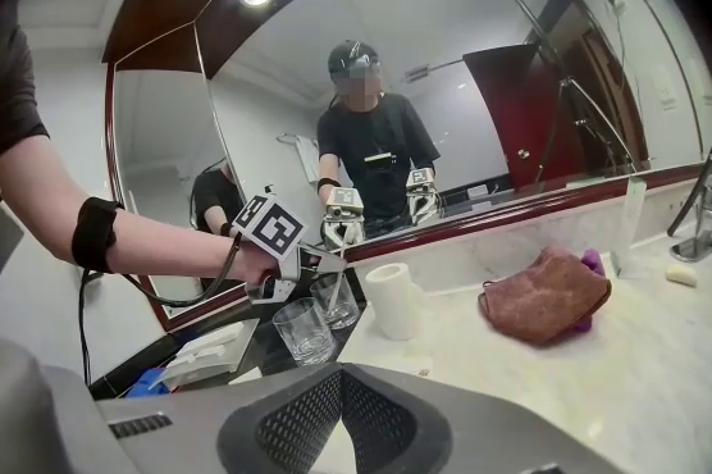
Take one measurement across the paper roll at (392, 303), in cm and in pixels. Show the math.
True size ≈ 7.1 cm
Edges: (374, 311), (418, 294)
Size in pixels = √((418 - 374)² + (311 - 294)²) = 47 px
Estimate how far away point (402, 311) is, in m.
0.265
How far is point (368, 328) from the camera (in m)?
0.341
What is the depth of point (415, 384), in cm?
7.2
